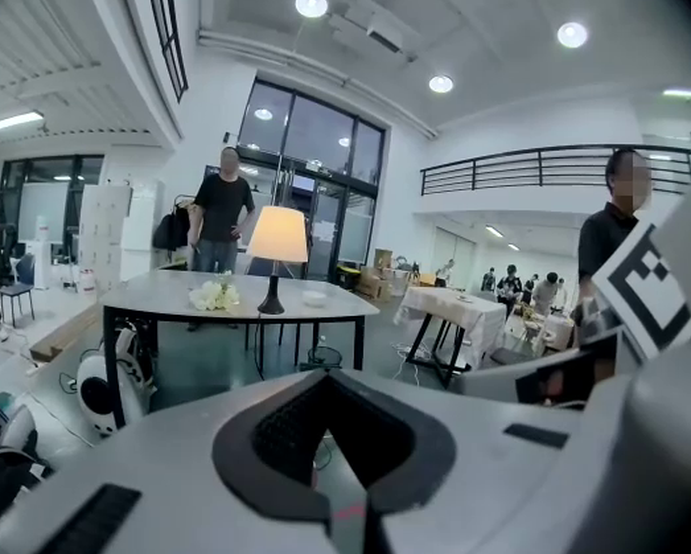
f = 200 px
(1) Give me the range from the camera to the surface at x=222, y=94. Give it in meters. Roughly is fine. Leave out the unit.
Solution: 2.52
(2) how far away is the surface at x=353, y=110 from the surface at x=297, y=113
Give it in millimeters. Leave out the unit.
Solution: 1366
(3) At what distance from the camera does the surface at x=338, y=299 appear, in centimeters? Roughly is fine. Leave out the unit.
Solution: 103
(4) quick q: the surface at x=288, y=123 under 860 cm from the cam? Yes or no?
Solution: yes
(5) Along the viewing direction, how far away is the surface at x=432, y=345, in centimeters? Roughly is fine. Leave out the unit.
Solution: 237
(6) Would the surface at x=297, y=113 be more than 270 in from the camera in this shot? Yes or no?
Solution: no
